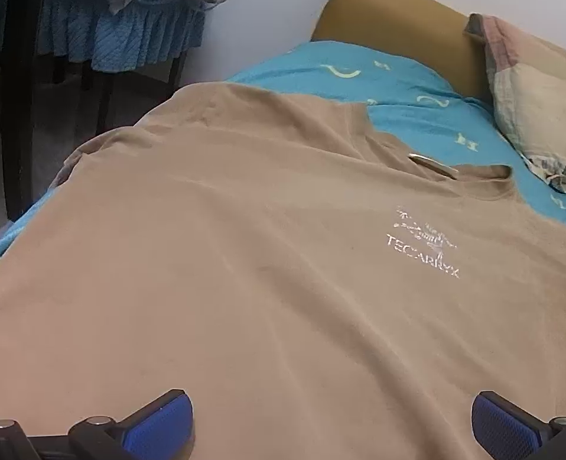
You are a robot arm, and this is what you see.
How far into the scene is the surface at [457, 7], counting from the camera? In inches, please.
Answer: 37.3 inches
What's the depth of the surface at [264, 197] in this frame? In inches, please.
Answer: 12.1 inches
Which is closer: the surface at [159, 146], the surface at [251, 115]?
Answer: The surface at [159, 146]
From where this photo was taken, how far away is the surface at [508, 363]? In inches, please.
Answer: 9.2 inches
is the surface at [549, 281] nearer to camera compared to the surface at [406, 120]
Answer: Yep
